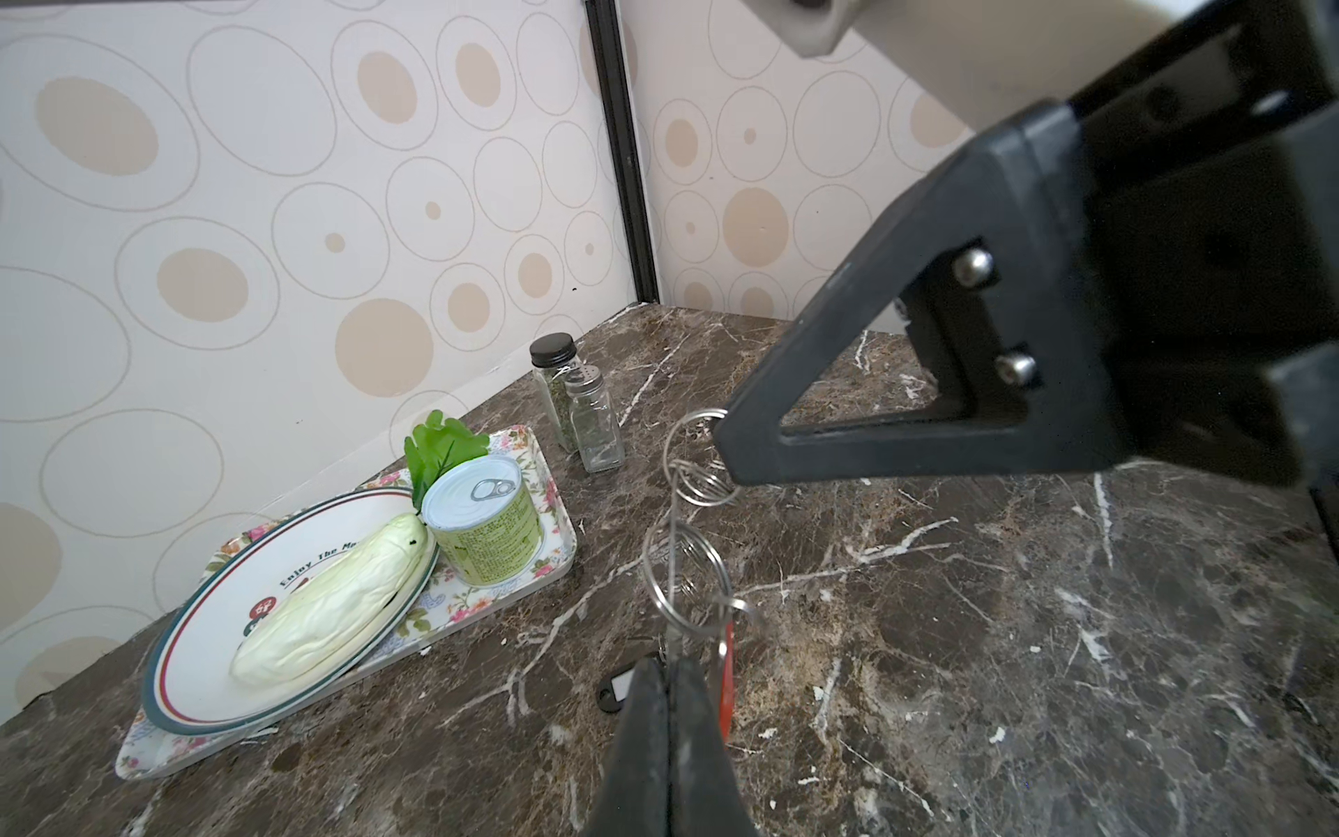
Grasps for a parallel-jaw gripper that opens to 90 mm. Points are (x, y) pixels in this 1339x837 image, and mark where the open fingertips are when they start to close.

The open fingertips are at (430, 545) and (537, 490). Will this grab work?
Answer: Yes

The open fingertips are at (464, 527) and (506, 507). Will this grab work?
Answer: No

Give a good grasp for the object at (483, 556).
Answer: [[431, 553], [532, 485]]

